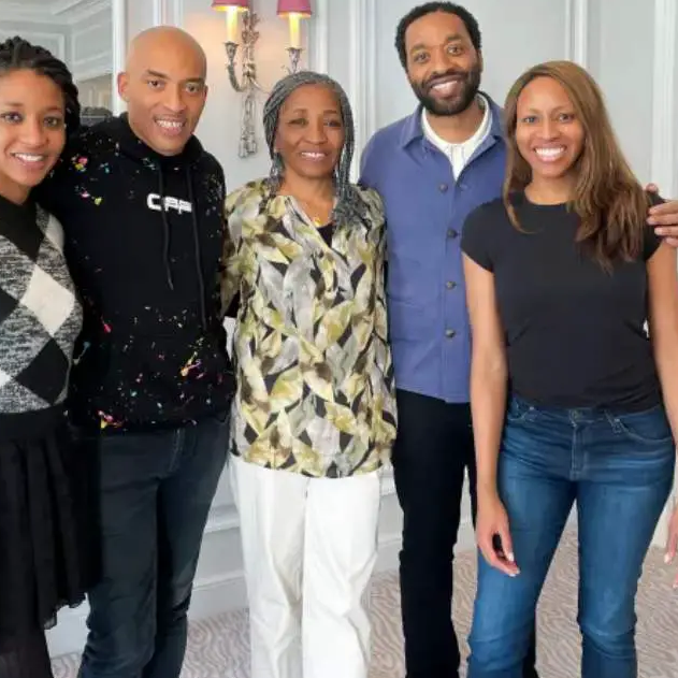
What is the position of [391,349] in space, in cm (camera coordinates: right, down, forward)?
(11, 2, 183)

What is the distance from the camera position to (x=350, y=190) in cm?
175

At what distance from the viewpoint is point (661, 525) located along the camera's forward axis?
3283 mm

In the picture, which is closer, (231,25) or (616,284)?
(616,284)

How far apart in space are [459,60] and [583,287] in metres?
0.61

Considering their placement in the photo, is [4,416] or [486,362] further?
[486,362]

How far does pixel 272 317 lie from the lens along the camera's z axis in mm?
1655

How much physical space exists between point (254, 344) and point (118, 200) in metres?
0.37

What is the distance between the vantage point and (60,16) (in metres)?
2.33

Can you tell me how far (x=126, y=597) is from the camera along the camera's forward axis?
1.50 metres

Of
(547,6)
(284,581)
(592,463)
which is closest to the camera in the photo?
(592,463)

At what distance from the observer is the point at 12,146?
4.23 ft

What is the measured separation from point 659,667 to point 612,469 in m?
1.19

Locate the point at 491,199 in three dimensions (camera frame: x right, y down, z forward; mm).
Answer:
(301, -276, 1796)

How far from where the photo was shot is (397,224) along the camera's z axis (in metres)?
1.82

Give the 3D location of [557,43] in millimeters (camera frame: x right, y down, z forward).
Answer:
(772, -1047, 3224)

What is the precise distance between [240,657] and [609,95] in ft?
7.60

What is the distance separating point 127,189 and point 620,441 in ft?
2.96

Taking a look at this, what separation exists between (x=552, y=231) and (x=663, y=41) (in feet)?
6.31

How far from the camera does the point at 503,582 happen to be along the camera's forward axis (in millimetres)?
1550

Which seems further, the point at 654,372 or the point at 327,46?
the point at 327,46

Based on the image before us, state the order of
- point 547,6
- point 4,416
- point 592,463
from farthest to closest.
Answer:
point 547,6 → point 592,463 → point 4,416

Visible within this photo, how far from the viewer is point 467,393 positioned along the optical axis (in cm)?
178
